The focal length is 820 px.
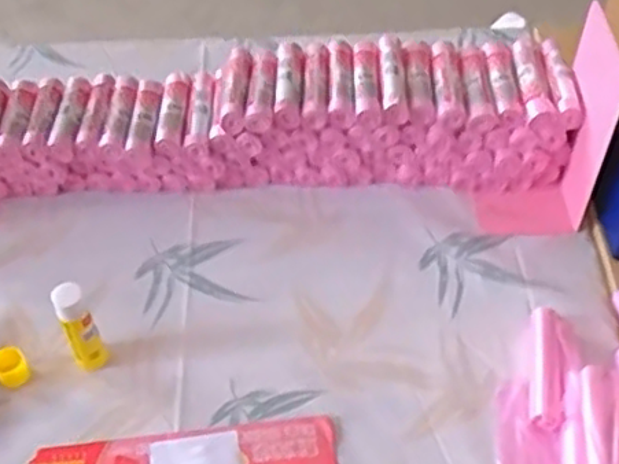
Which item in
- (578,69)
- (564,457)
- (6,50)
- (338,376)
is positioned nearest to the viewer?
(564,457)

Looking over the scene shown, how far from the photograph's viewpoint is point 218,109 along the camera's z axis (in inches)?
35.76

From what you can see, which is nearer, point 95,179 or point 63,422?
point 63,422

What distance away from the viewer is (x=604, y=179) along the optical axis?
0.85 metres

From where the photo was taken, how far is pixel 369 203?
0.94 m

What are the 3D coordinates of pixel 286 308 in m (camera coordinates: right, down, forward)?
(-0.024, 0.078, 0.844)

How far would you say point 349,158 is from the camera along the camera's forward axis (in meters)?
0.93

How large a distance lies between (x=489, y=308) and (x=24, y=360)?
465 millimetres

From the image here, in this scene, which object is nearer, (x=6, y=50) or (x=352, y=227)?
(x=352, y=227)

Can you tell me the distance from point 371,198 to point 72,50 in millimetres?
489

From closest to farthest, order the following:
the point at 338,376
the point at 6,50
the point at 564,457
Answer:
the point at 564,457 → the point at 338,376 → the point at 6,50

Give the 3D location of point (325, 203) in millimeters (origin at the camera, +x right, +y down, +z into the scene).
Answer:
(19, -32, 944)

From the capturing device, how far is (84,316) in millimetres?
743

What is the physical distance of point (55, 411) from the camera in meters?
0.76

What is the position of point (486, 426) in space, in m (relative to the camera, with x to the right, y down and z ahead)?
(0.160, 0.176, 0.754)

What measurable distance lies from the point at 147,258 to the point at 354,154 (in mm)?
258

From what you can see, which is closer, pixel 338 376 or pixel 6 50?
pixel 338 376

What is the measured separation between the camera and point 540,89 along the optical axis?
888 mm

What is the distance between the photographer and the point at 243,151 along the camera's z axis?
0.92 meters

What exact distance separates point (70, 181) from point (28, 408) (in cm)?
29.4

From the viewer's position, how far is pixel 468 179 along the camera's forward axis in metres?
0.94

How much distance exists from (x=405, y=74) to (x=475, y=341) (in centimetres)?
30.3

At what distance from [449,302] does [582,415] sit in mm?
181
